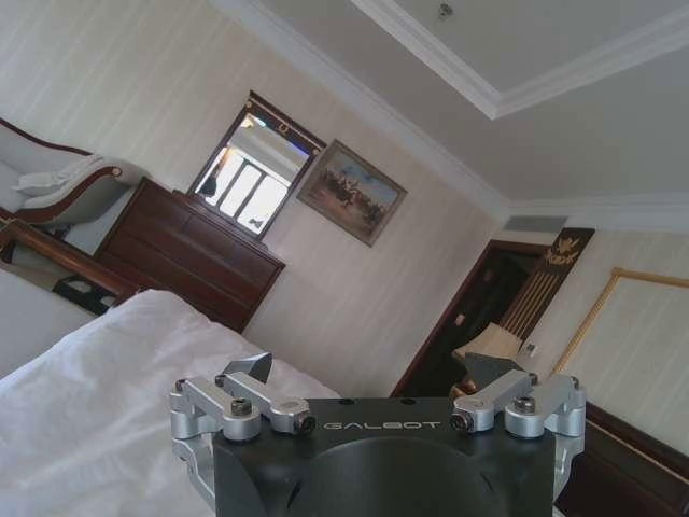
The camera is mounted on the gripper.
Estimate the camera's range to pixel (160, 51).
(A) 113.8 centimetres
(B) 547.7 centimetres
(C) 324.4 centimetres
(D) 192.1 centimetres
(C) 324.4 centimetres
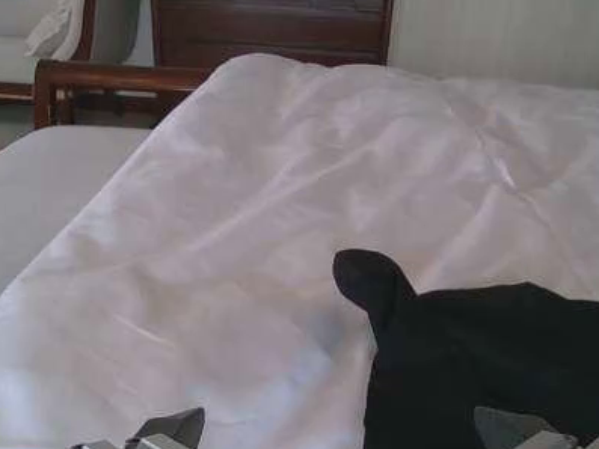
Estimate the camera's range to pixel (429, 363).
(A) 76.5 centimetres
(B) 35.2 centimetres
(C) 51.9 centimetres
(B) 35.2 centimetres
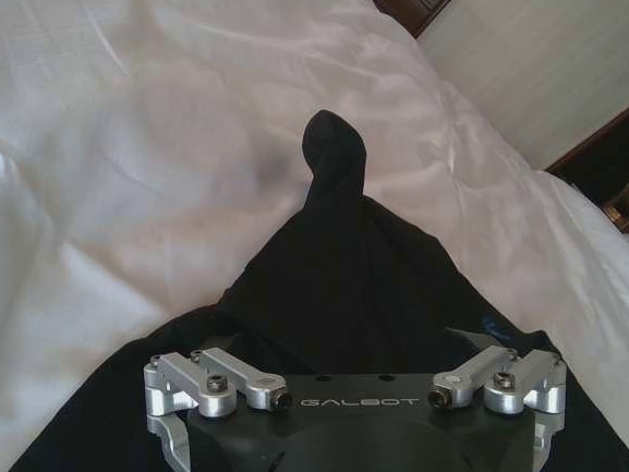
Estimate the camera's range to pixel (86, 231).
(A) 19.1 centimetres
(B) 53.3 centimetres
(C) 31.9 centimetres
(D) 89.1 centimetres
(A) 19.1 centimetres
